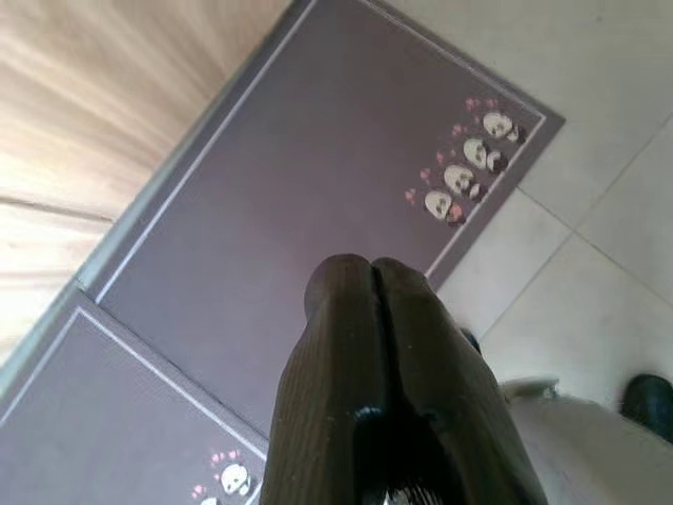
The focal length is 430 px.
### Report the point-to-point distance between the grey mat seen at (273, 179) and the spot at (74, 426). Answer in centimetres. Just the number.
50.9

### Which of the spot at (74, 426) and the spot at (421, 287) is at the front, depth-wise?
spot at (421, 287)

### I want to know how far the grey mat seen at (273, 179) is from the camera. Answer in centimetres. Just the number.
67.1

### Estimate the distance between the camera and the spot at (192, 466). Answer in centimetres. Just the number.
65.3

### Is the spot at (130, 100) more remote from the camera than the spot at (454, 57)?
no

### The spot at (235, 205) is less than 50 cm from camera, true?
no

